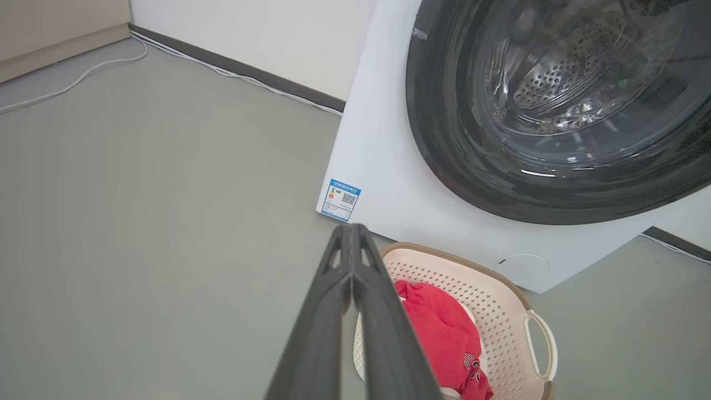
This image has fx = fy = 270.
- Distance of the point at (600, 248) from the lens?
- 20.6in
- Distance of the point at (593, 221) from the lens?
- 17.4in
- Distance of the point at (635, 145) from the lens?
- 15.3in
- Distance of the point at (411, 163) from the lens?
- 19.5in
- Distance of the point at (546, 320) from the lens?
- 24.3in
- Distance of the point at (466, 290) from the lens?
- 20.9in
